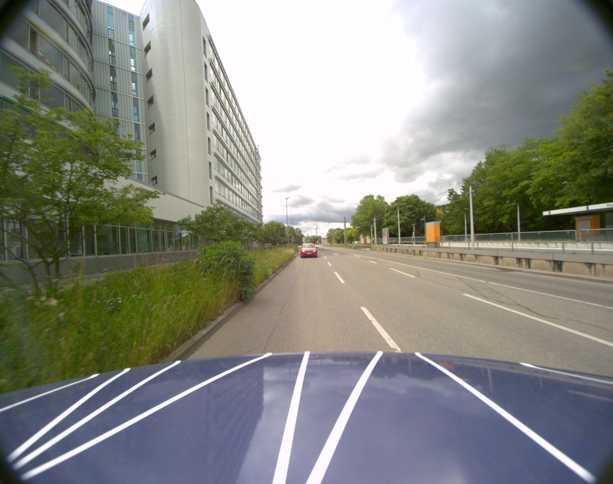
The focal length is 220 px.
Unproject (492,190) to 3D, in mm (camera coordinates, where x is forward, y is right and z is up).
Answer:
(31927, 27435, 7927)

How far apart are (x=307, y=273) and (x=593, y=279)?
35.1 ft

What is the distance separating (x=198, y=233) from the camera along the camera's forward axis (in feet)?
37.4

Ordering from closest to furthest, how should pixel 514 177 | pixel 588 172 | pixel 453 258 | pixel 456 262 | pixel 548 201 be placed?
pixel 456 262, pixel 453 258, pixel 588 172, pixel 548 201, pixel 514 177

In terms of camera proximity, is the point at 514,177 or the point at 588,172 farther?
the point at 514,177

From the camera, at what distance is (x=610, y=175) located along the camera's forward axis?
15.5m

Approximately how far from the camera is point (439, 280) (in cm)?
870

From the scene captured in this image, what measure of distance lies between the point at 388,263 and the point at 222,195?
89.7 feet

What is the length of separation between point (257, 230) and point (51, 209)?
1642 cm

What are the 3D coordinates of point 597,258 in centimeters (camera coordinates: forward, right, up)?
(731, 985, -48)

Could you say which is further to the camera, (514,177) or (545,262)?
(514,177)

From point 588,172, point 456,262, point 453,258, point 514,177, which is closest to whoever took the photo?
point 456,262

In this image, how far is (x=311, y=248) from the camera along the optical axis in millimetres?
22003

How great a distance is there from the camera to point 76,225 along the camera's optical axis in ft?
13.5

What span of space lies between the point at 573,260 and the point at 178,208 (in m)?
24.5

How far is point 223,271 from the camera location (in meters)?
5.18

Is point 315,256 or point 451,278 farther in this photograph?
point 315,256

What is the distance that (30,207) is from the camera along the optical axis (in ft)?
11.5

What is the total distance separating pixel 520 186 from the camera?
91.8 ft

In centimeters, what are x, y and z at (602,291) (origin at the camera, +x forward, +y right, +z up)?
(634, 868, -139)

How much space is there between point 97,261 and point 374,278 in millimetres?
14793

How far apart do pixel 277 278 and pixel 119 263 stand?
10751 mm

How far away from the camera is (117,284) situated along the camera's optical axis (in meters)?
5.96
